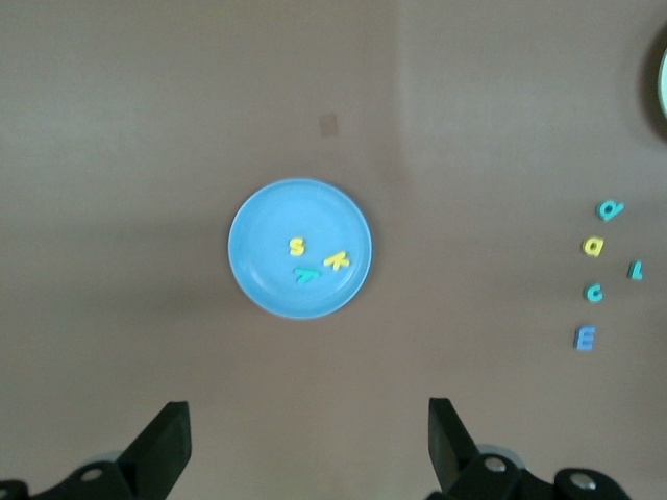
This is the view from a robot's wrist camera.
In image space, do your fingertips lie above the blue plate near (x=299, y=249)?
No.
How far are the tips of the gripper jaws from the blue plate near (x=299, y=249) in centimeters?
Around 41.7 centimeters.
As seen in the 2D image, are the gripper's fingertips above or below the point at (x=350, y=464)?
Above.
